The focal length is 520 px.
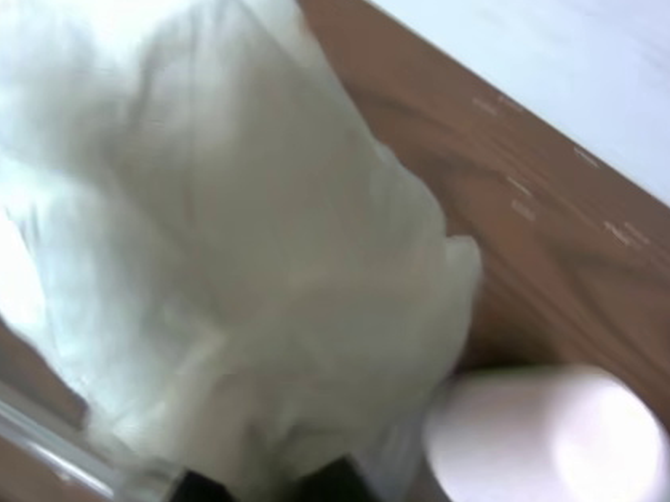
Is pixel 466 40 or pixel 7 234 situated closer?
pixel 7 234

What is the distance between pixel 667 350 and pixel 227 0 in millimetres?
389

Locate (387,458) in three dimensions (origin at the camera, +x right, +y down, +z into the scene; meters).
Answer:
(0.027, 0.109, 0.276)

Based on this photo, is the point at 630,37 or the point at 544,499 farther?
the point at 630,37

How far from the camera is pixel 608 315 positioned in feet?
1.24

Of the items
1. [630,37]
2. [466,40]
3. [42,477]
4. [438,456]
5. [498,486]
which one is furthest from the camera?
[466,40]

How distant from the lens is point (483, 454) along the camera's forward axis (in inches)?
9.92

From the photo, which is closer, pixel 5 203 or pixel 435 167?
pixel 5 203

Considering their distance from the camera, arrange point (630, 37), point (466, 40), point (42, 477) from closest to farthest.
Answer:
point (42, 477), point (630, 37), point (466, 40)

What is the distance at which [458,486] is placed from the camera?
270 mm

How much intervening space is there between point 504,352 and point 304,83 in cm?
21.8

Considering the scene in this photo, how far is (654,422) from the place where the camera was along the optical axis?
0.23 meters

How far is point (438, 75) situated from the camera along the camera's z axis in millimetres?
408

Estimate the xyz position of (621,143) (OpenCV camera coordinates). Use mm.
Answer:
(214, -82, 419)

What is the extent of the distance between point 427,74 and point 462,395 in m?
0.24

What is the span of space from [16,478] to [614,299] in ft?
1.25

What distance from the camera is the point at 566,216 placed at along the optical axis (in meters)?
0.40

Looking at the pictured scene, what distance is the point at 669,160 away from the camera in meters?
0.41

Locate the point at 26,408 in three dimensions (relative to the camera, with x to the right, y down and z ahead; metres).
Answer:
(-0.142, 0.072, 0.221)

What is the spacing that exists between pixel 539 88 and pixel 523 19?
56 millimetres

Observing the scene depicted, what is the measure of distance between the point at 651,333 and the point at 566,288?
2.76 inches

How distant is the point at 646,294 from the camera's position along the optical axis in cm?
39.9

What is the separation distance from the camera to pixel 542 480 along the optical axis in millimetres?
224
